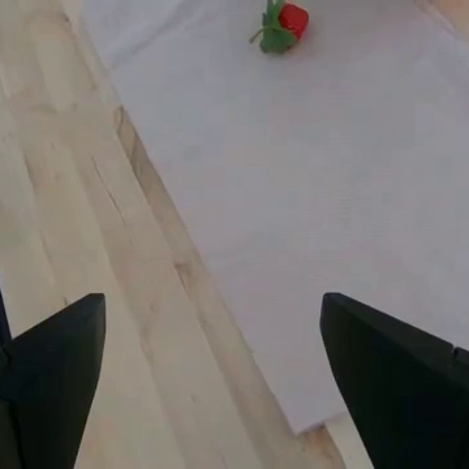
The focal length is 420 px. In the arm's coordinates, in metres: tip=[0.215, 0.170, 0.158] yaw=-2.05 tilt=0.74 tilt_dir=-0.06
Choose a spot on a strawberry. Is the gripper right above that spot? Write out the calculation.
Strawberry: pixel (289, 18)
Going straight down, the gripper lands at: (294, 345)
Error right in the picture: about 0.018 m
Error up in the picture: about 0.234 m
Picture right, in the arm's axes = (cos(yaw), sin(yaw)) = (cos(-2.05), sin(-2.05)) = (-0.461, -0.887)
Picture up, in the arm's axes = (-sin(yaw), cos(yaw)) = (0.887, -0.461)
Move = error right * picture right + error up * picture up = 0.018 * (-0.461, -0.887) + 0.234 * (0.887, -0.461) = (0.199, -0.124) m
Goal = tip + move = (0.215, 0.170) + (0.199, -0.124) = (0.414, 0.046) m
Distance to move = sqrt(0.199^2 + (-0.124)^2) = 0.234 m
Lined up (within 0.02 m)? 0.234 >= 0.02, so no
